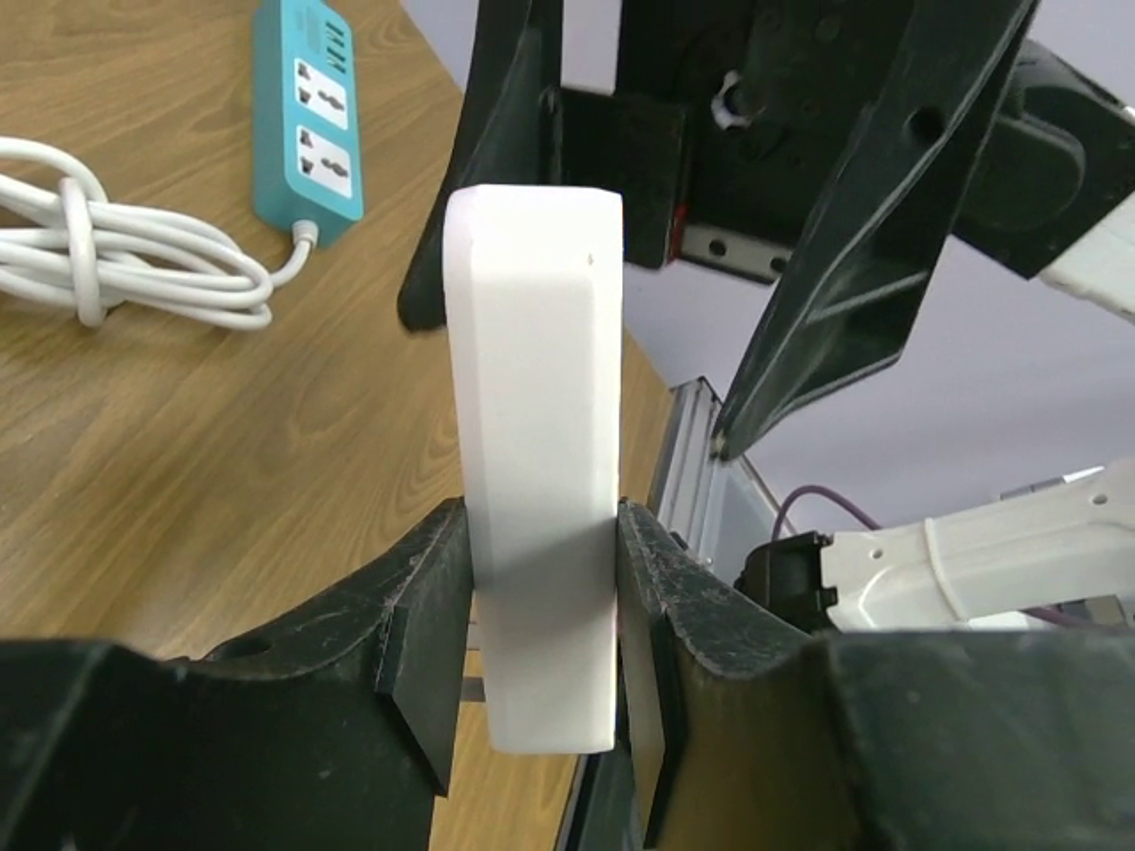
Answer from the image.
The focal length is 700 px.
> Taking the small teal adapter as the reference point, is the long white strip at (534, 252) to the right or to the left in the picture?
Right.
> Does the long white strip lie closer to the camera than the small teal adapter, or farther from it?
Closer.
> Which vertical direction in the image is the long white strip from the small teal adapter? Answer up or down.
Down.
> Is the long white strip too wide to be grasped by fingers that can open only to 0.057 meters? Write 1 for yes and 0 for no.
0
